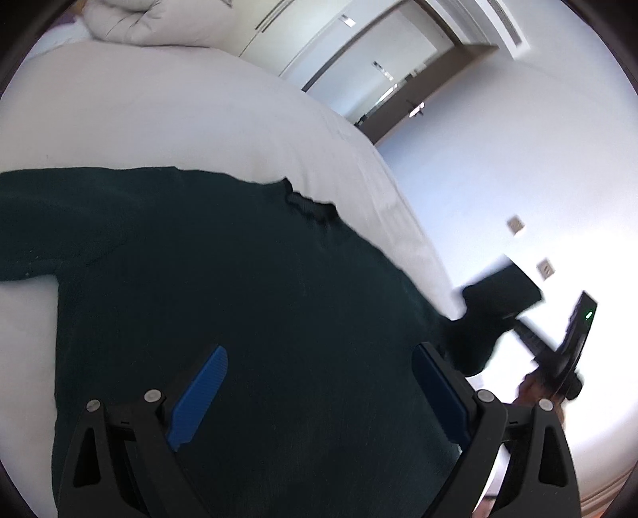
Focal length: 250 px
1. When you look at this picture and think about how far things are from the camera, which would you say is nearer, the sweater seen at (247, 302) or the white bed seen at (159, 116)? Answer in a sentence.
Between the white bed seen at (159, 116) and the sweater seen at (247, 302), the nearer to the camera turns out to be the sweater.
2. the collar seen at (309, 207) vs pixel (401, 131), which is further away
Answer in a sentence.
From the camera's viewpoint, the farther of the collar seen at (309, 207) and pixel (401, 131) is pixel (401, 131).
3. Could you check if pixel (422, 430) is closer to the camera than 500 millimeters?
Yes.
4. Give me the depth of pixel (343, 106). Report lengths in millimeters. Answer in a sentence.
Measured from the camera, pixel (343, 106) is 2626 millimeters away.
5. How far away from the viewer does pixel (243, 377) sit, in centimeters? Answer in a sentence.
The camera is separated from pixel (243, 377) by 15.2 centimeters.
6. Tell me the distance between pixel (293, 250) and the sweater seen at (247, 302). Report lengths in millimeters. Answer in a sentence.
The Euclidean distance from pixel (293, 250) to the sweater seen at (247, 302) measures 90 millimeters.
